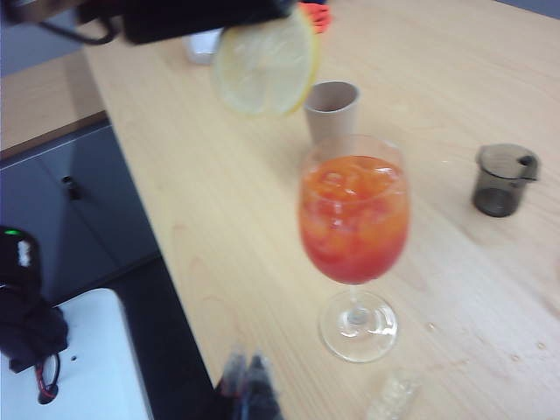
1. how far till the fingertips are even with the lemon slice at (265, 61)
Around 14.9 centimeters
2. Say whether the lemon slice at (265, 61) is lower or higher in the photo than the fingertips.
Higher
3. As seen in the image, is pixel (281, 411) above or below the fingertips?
Below
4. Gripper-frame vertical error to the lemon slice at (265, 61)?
4.0 centimeters up
